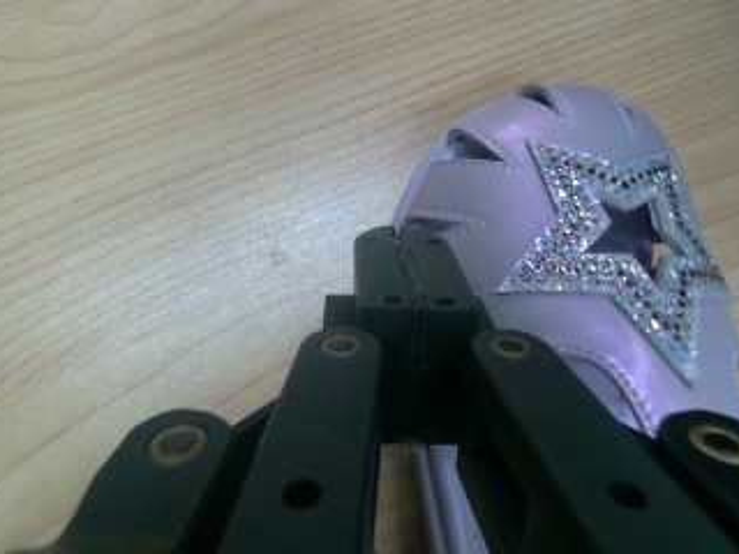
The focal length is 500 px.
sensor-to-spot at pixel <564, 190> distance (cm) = 10.0
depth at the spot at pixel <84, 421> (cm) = 12.2
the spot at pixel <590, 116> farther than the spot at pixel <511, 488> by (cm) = 3.5
